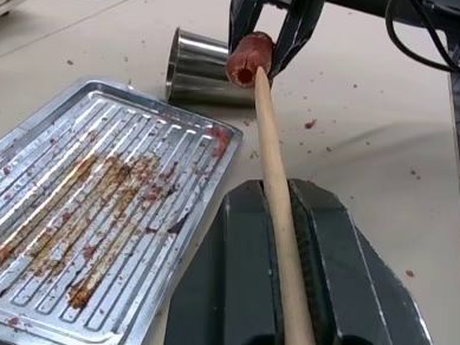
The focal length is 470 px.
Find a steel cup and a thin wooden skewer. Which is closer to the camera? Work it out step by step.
Steel cup: at (200, 70), depth ≈ 37.4 cm
Thin wooden skewer: at (279, 236), depth ≈ 7.7 cm
Depths: 7.7 < 37.4
Closer: thin wooden skewer
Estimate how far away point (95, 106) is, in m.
0.36
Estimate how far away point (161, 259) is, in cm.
24.8
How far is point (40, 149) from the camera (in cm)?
30.6
